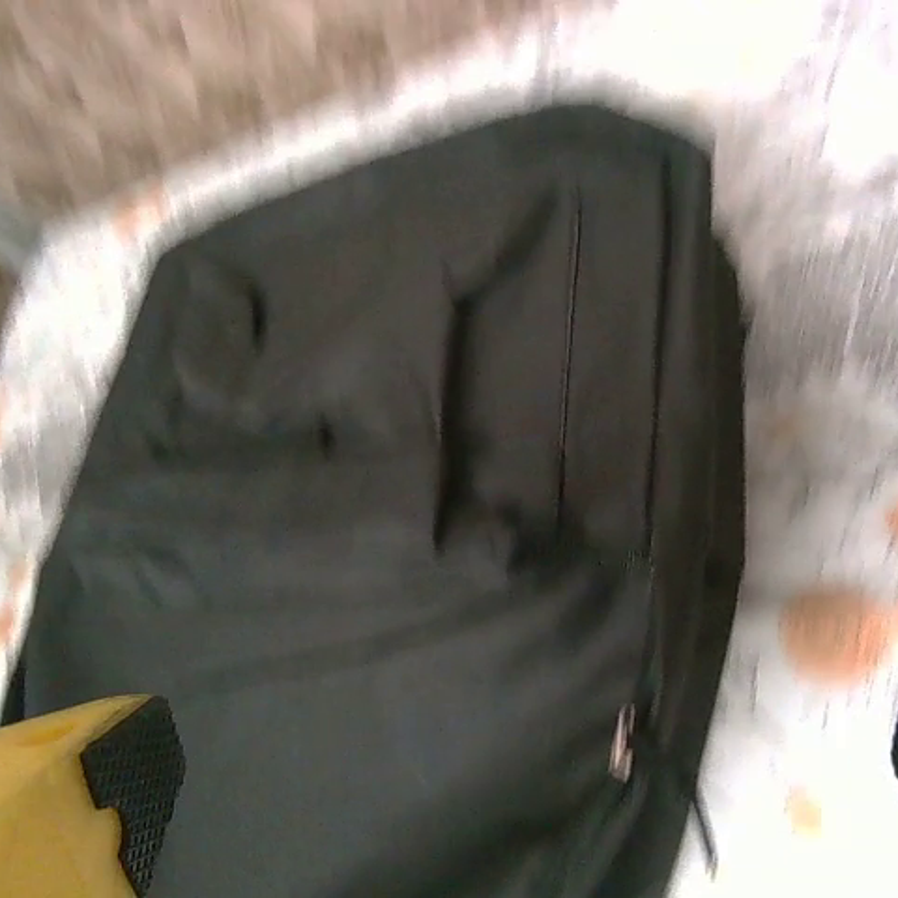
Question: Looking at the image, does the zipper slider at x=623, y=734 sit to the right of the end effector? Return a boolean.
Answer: True

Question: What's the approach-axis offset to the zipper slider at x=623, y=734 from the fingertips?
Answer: ~10.8 cm.

